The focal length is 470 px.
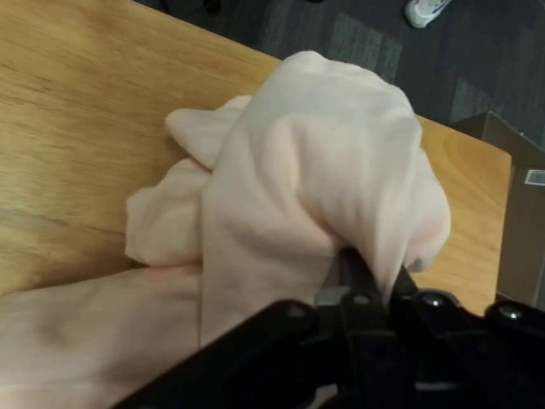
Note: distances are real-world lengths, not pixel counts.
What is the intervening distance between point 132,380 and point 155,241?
6.8cm

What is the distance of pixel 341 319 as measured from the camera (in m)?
0.119

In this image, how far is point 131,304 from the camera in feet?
0.779

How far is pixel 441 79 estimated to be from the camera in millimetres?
1593

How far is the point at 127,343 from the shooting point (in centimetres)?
22.6

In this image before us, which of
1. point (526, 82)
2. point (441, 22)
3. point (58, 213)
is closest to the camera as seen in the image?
point (58, 213)

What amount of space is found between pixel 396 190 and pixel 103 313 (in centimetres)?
16.3

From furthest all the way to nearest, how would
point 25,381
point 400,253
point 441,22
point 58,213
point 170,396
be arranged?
point 441,22 → point 58,213 → point 25,381 → point 400,253 → point 170,396

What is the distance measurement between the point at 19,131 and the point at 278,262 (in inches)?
7.25

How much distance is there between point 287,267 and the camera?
0.171m

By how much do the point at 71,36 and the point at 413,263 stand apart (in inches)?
9.37

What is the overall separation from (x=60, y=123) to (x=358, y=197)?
0.201 meters

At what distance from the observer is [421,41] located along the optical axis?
5.140 feet

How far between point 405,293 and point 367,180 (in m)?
0.038

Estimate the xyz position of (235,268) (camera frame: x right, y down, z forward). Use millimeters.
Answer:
(-14, 25, 179)

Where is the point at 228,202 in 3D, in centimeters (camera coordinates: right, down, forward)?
(-1.6, -0.1, 17.3)

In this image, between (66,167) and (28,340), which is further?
(66,167)

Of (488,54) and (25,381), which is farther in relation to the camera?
(488,54)

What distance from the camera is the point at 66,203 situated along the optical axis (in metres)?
0.273

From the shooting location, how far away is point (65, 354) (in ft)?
0.728

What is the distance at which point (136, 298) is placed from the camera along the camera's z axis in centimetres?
24.0

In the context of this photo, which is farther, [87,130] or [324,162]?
[87,130]

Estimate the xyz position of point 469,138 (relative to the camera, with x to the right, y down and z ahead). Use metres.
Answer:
(0.173, -0.057, 0.404)
